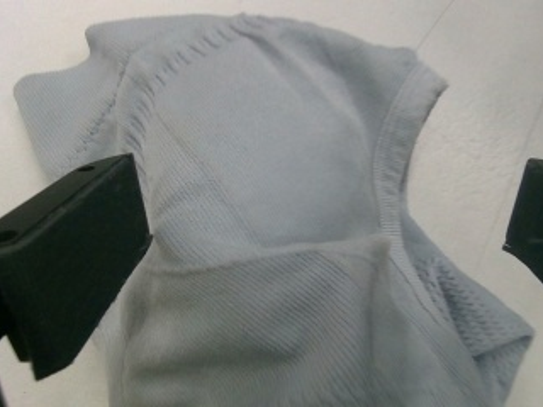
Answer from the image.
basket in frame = No
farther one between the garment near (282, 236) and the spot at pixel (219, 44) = The spot at pixel (219, 44)
